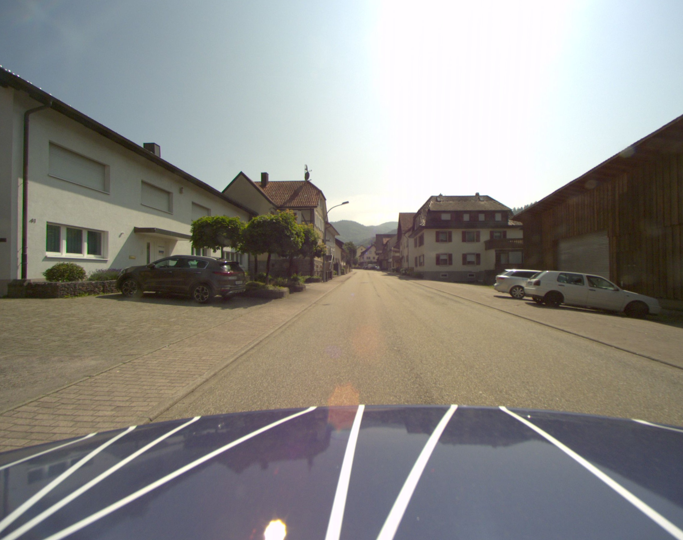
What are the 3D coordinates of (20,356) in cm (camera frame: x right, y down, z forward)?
(-578, 156, 548)

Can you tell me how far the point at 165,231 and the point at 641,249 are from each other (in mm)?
23870

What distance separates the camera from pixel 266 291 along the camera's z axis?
1247cm

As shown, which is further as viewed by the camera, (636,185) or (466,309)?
(636,185)

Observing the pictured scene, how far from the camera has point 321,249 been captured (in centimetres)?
2470

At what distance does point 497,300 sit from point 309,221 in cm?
2056

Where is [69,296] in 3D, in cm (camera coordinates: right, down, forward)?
(-880, 86, 971)

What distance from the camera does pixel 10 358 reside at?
5.36 metres

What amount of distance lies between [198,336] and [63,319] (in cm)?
388

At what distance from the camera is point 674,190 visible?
9.68 m

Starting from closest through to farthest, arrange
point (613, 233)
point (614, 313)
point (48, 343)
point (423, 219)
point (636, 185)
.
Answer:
point (48, 343) → point (614, 313) → point (636, 185) → point (613, 233) → point (423, 219)

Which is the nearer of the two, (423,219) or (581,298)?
(581,298)

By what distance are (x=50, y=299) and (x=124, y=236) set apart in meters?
4.93

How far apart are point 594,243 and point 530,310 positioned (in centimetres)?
1028

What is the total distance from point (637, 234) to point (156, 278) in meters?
20.3

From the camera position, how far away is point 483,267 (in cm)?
3441

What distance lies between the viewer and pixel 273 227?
11.6 metres

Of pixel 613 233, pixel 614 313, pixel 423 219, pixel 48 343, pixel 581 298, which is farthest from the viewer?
pixel 423 219

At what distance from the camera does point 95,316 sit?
7995mm

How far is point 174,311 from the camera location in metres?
9.12

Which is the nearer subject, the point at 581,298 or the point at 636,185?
the point at 581,298

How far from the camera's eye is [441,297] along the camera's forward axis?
1419 centimetres

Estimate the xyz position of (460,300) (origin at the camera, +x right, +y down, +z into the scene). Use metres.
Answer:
(5.82, 1.49, 12.83)
